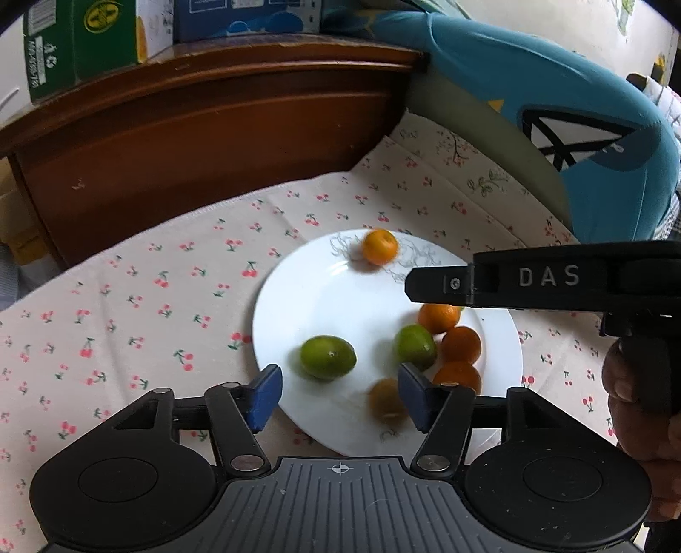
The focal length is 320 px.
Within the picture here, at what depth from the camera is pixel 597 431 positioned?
0.18 m

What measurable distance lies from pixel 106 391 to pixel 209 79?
0.27 meters

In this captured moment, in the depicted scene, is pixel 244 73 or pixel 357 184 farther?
pixel 357 184

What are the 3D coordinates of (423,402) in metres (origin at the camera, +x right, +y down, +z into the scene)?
(0.029, 0.039, 0.105)

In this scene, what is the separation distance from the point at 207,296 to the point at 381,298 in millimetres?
138

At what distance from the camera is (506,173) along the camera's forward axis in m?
0.26

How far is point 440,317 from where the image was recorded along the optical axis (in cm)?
21.4

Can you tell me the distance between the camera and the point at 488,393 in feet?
0.65

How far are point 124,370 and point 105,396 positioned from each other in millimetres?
25

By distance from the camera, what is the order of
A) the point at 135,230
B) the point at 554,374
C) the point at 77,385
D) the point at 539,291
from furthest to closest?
the point at 135,230 > the point at 554,374 > the point at 77,385 > the point at 539,291

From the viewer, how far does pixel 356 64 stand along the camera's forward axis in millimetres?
264

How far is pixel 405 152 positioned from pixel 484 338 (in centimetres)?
23.2

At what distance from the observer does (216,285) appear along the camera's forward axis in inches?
9.60

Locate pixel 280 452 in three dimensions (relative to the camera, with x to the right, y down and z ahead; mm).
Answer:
(-36, 95, 171)

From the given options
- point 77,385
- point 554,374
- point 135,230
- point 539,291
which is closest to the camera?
point 539,291

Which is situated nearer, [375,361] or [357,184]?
[375,361]

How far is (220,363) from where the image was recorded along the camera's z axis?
20.3cm

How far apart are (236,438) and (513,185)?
30.3 centimetres

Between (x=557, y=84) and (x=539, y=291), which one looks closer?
(x=539, y=291)

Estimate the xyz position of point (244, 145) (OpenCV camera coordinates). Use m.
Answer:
(-0.102, -0.156, 0.298)

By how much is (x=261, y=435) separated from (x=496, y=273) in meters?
0.16

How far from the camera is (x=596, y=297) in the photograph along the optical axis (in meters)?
0.07

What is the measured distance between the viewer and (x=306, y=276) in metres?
0.25
